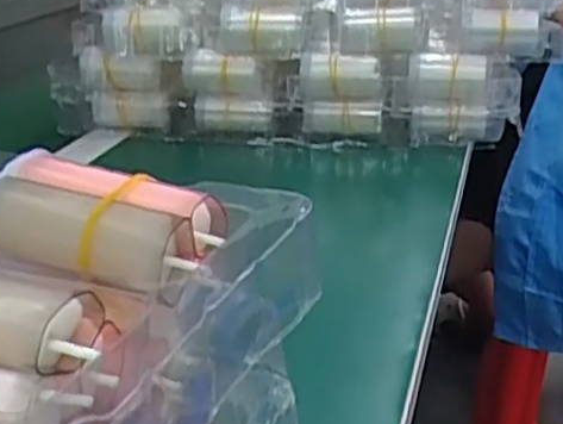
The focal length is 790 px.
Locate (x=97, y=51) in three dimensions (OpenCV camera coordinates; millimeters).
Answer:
(-155, -134, 676)

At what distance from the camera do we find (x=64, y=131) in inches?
27.52

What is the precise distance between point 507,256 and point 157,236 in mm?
936

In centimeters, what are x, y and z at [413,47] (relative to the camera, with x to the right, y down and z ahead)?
(10.9, -13.6, 65.5)

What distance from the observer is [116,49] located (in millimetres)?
670

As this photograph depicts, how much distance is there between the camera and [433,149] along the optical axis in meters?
0.647

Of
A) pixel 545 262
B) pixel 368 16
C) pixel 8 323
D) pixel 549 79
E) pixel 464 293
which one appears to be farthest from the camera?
pixel 464 293

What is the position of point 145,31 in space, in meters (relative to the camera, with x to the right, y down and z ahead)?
(-0.111, -0.147, 0.656)

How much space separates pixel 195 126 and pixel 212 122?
0.016m

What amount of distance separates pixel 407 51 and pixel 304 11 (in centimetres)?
9.3

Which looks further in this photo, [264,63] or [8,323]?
[264,63]

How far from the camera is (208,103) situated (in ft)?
2.248

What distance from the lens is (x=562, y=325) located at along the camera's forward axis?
1078mm

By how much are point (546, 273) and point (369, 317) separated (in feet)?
2.384

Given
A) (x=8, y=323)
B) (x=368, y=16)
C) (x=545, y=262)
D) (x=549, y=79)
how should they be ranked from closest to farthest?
1. (x=8, y=323)
2. (x=368, y=16)
3. (x=549, y=79)
4. (x=545, y=262)

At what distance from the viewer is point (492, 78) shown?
2.090 feet

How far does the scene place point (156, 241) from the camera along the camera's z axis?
0.206 meters

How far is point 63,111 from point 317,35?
0.748 feet

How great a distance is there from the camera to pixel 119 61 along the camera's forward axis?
67.7 centimetres

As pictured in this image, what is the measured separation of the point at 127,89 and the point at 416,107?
249 mm

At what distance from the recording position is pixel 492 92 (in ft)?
2.102

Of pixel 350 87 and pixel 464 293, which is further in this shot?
pixel 464 293

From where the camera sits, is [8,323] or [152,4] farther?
[152,4]
